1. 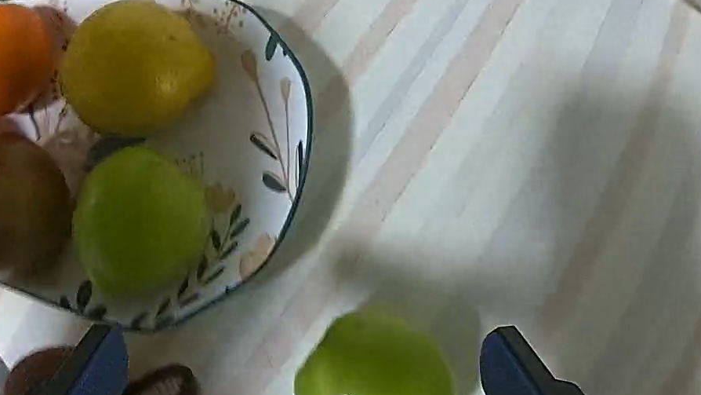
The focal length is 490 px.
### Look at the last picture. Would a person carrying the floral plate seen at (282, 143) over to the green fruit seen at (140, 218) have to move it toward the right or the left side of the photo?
left

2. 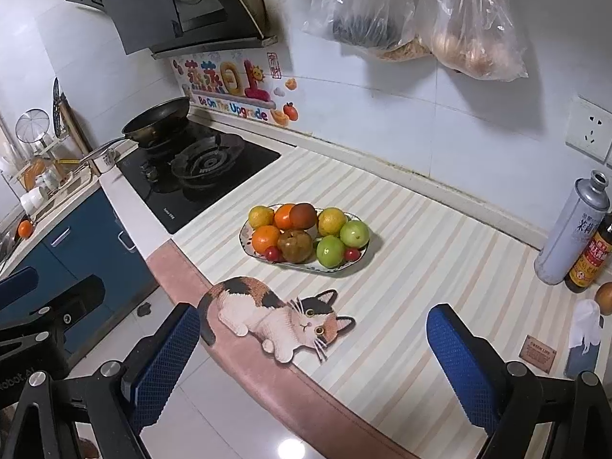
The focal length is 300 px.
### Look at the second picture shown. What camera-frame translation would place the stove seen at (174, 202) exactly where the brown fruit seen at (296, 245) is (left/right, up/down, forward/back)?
right by 0.379 meters, down by 0.104 meters, back by 0.265 meters

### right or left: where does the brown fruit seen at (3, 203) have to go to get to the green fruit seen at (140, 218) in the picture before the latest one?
right

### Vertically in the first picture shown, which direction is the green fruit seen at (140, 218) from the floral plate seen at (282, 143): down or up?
down

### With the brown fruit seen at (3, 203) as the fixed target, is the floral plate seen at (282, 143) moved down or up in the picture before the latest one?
down

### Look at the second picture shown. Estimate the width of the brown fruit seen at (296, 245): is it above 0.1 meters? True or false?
false

